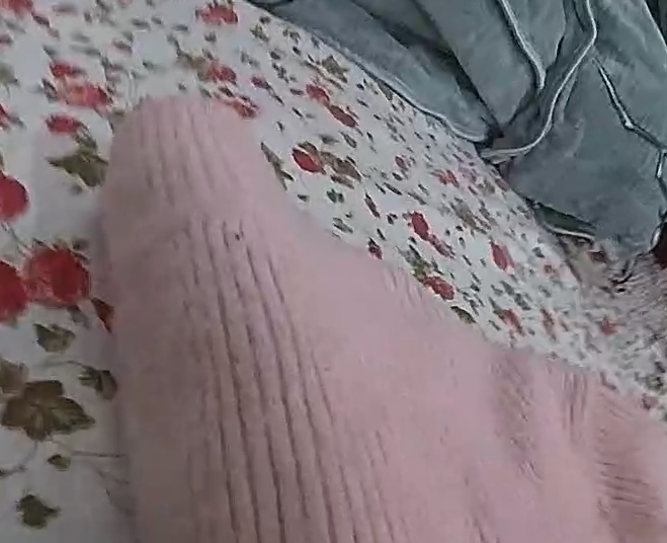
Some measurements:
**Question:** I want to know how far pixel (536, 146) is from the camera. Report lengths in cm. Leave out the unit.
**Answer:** 55.4

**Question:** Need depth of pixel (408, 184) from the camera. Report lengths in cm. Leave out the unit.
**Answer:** 38.4

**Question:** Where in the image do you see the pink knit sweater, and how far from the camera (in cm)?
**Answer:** (351, 487), 10.8 centimeters

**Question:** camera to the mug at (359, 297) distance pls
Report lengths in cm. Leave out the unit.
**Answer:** Not in this picture.

